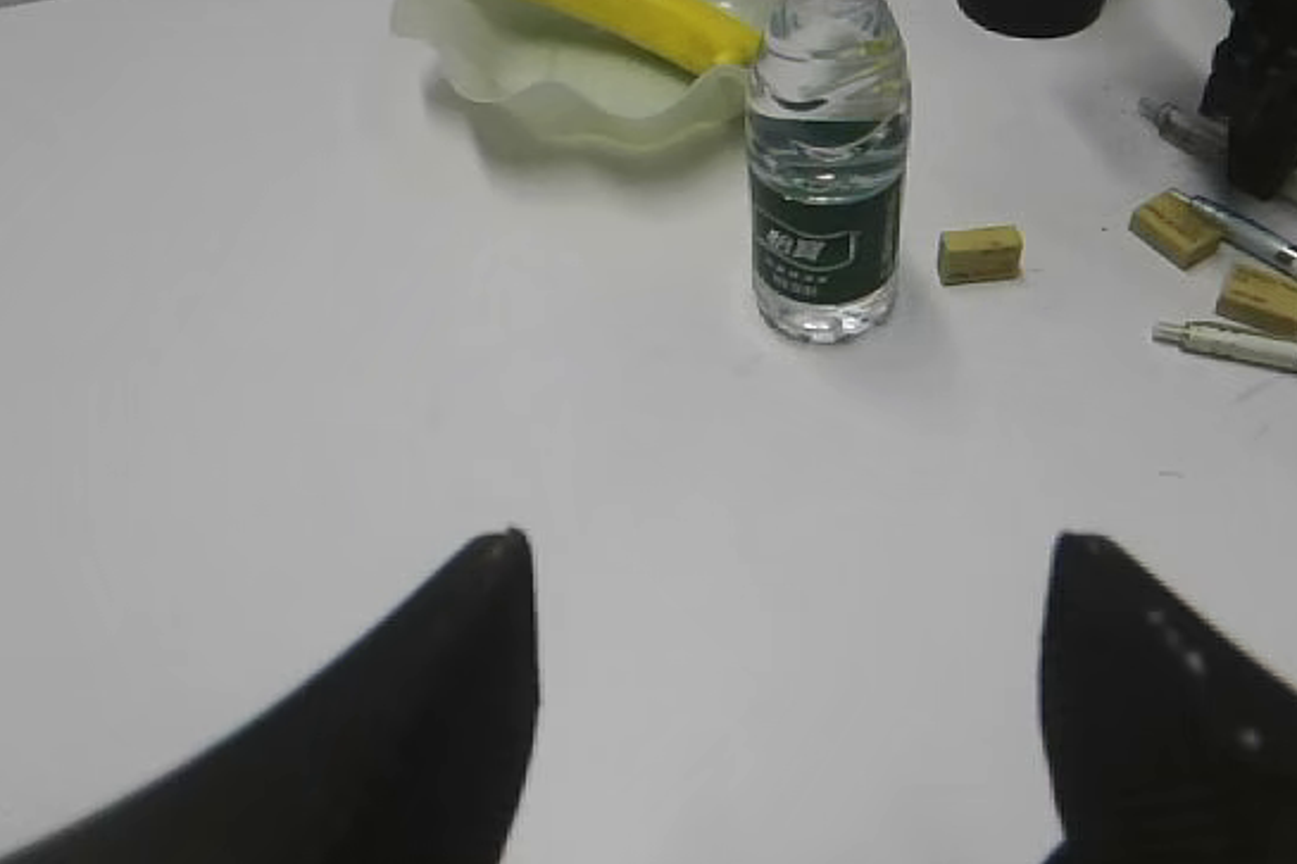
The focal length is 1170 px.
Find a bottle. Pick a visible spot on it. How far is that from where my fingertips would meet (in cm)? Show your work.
Where the fingertips would meet: at (787, 647), depth ≈ 12.0 cm
Bottle: at (826, 132), depth ≈ 39.1 cm
Ahead = object depth - fingertip depth = 39.1 - 12.0 = 27.1 cm
Right of the fingertips ≈ 2.0 cm
Down from the fingertips ≈ -9.2 cm
Total distance = sqrt(ahead^2 + right^2 + down^2) = sqrt(27.1^2 + 2.0^2 + (-9.2)^2) = 28.7 cm
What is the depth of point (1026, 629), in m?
0.381
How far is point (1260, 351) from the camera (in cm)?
45.0
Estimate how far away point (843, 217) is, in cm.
41.6
